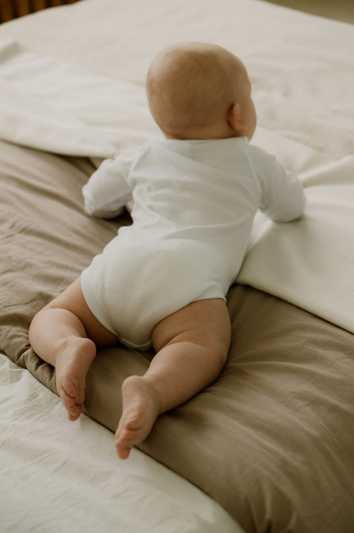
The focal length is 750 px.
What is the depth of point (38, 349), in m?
0.859
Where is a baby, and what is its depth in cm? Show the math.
Pixel: (170, 241)
Endpoints: (119, 455), (234, 58)
Apparent size = sqrt((234 - 119)^2 + (455 - 58)^2) = 413 px
Real size ≈ 50.5 cm
Distance from the camera = focal length * real size / apparent size = 750 * 50.5 / 413 = 91.7 cm
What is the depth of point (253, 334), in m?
0.894
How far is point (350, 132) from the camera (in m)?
1.136
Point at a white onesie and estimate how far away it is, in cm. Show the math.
Pixel: (178, 226)
Endpoints: (90, 310), (262, 149)
Apparent size = sqrt((262 - 90)^2 + (310 - 149)^2) = 236 px
Real size ≈ 29.3 cm
Distance from the camera = focal length * real size / apparent size = 750 * 29.3 / 236 = 93.1 cm
